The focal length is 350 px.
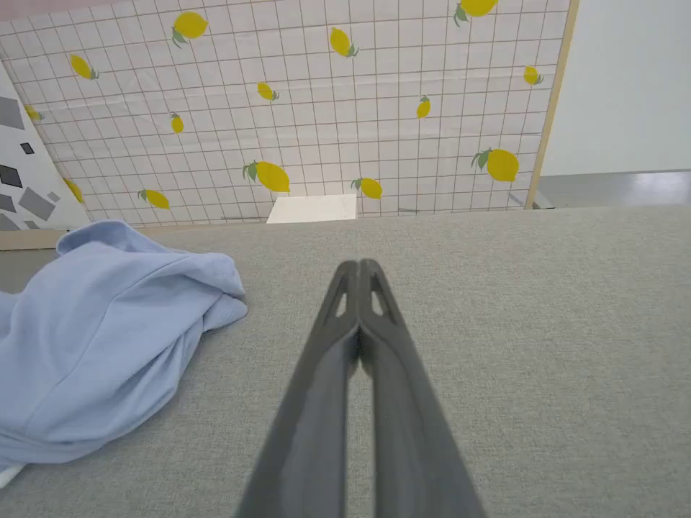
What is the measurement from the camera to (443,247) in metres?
0.37

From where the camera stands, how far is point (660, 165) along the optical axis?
1063 millimetres

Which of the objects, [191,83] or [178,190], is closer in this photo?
[191,83]

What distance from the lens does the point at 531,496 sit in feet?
0.60

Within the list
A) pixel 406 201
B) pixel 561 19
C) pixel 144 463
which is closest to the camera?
pixel 144 463

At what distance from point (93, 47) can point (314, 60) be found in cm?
49.8

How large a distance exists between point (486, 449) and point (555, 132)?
1.09 metres

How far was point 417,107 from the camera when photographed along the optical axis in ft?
2.67

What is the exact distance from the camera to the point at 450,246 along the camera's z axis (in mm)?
368

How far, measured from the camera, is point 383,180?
3.056 ft

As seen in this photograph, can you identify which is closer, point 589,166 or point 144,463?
point 144,463

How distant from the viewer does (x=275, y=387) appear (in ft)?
0.82

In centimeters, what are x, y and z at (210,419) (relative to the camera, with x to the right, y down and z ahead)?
(-9.0, 10.7, 23.6)

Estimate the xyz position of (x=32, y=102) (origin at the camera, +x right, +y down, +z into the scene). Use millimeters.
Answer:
(-776, -387, 825)

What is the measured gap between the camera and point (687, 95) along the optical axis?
93.2 cm

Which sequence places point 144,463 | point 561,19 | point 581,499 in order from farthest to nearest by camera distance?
point 561,19 > point 144,463 > point 581,499

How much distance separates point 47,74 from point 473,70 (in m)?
0.99

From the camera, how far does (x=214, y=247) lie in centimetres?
42.0

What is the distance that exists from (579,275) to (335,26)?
68.8 cm

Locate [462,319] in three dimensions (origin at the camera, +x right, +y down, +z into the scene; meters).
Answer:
(0.093, 0.048, 0.283)

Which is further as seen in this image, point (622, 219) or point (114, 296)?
point (622, 219)

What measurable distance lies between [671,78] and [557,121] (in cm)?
31.1

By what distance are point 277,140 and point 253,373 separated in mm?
730
